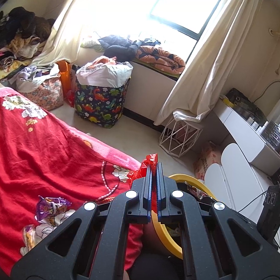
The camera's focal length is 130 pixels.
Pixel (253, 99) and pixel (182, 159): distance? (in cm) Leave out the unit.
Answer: 109.1
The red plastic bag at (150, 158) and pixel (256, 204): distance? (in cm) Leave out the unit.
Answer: 59.3
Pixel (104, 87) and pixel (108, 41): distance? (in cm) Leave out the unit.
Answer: 73.3
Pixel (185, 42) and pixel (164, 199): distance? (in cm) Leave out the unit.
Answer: 216.3
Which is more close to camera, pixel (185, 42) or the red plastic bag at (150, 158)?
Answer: red plastic bag at (150, 158)
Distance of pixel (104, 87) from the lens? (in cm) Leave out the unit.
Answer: 98.6
